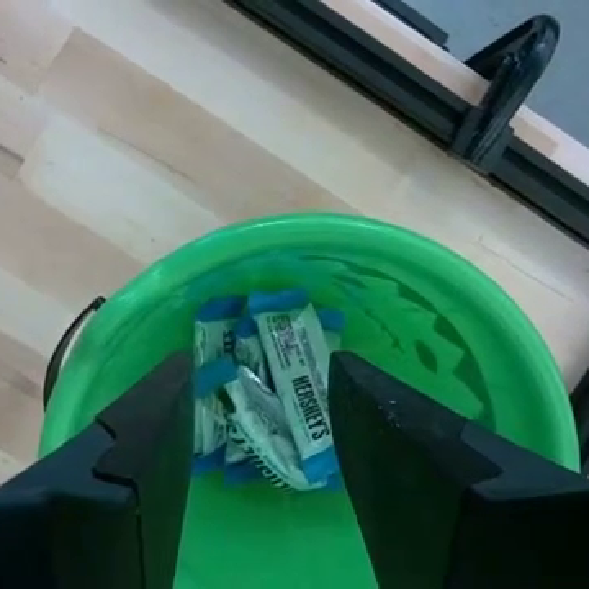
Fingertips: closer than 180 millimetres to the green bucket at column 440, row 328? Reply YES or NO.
YES.

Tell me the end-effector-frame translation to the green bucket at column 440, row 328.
69 millimetres right; 25 millimetres down; 82 millimetres forward.

